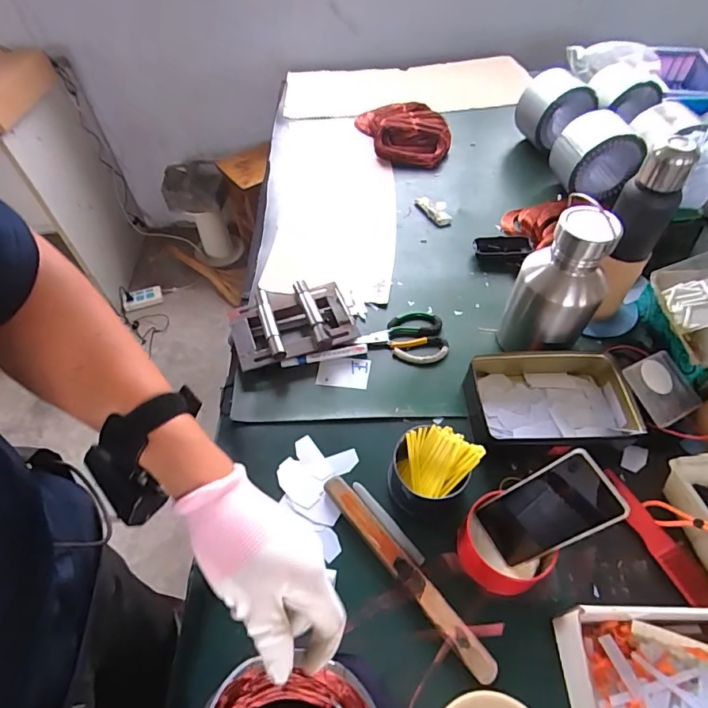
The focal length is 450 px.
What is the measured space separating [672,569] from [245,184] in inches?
62.50

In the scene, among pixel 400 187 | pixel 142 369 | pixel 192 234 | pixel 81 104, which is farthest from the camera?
pixel 192 234

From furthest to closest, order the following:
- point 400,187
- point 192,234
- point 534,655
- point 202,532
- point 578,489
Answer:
1. point 192,234
2. point 400,187
3. point 578,489
4. point 534,655
5. point 202,532

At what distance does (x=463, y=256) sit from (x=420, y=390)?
34.6cm

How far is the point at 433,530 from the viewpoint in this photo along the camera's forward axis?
0.58 meters

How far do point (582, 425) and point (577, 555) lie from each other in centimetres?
18.2

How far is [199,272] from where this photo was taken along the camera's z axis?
6.542 ft

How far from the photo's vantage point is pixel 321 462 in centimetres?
64.6

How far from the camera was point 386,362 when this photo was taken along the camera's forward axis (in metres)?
0.76

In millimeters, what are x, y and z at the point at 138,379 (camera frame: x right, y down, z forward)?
(-161, 19, 337)

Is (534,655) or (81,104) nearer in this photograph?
(534,655)

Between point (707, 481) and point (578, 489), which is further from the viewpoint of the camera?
point (578, 489)

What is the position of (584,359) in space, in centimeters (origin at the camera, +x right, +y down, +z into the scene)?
(35.6, 0.9, 69.9)

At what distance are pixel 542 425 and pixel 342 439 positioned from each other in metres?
0.29

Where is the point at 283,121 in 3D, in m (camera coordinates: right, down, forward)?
(-0.197, -0.648, 1.258)

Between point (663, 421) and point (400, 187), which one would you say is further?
point (400, 187)

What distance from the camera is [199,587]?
21.58 inches

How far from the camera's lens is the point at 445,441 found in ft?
1.91

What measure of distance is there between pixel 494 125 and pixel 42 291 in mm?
1261

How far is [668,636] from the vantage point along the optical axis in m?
0.48

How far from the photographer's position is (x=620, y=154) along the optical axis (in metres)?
0.93

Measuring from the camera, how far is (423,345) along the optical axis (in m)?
0.77

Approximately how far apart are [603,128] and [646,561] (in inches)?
35.91
